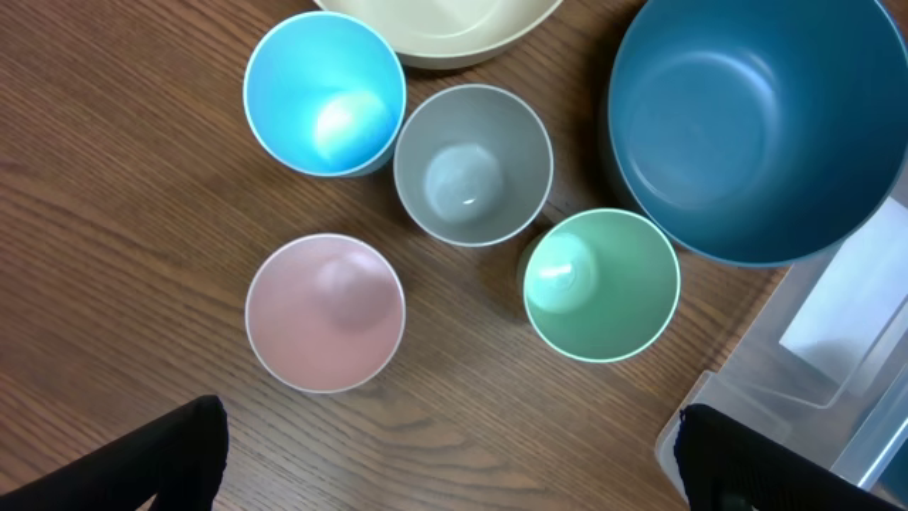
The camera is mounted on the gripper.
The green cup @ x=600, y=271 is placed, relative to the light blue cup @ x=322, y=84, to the right in this shot.
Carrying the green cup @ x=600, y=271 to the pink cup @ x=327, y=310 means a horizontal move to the left in the frame.
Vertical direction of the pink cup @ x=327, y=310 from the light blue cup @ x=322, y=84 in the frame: down
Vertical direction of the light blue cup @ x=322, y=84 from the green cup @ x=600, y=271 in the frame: up
